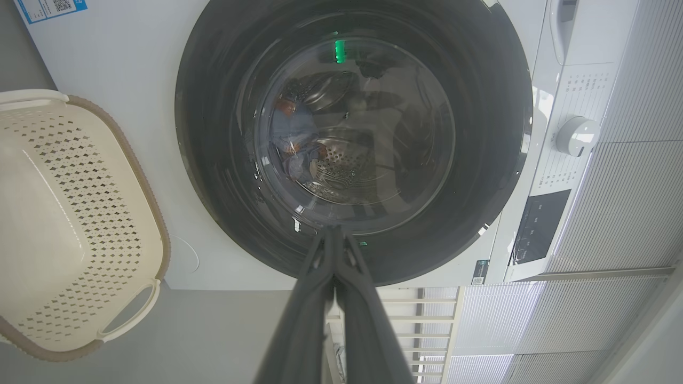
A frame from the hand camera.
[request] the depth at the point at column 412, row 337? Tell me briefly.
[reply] Its depth is about 188.9 cm.
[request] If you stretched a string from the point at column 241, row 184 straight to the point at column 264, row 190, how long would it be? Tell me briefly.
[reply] Just about 3.9 cm.
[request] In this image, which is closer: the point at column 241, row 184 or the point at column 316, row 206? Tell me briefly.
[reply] the point at column 241, row 184
